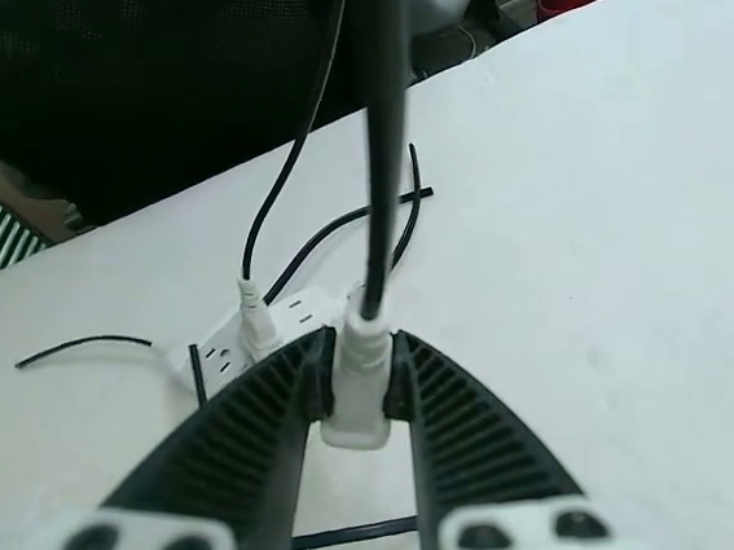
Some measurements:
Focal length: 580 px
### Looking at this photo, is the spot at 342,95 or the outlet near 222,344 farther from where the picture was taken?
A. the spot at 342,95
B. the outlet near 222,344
A. the spot at 342,95

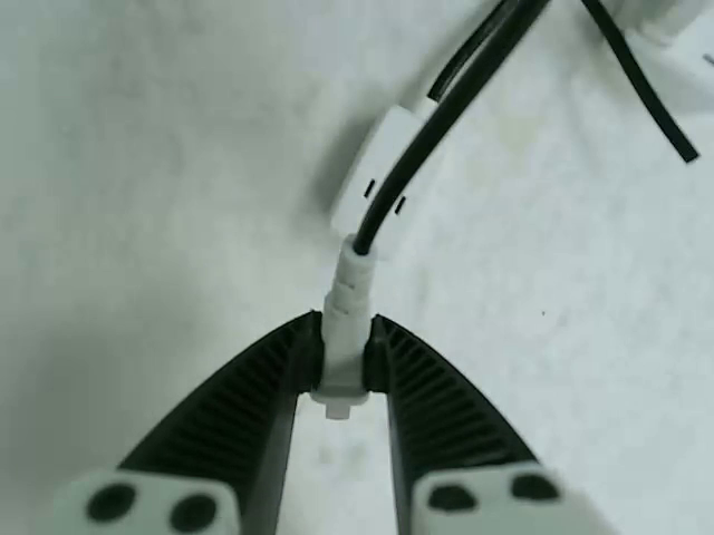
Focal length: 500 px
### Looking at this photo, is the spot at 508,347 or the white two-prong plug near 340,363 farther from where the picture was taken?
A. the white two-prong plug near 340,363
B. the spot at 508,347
B. the spot at 508,347

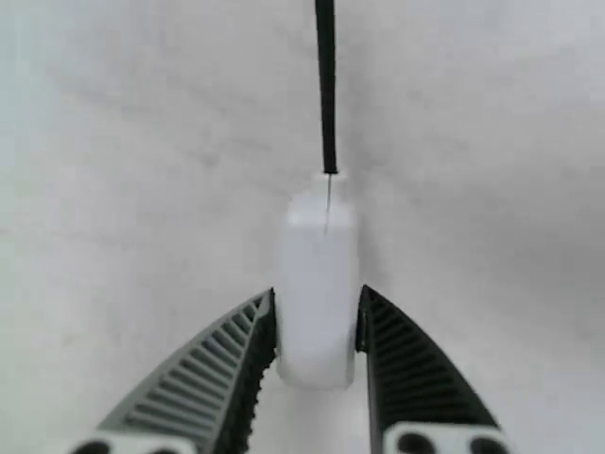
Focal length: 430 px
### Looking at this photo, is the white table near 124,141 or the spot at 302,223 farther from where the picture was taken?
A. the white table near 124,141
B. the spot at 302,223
A. the white table near 124,141

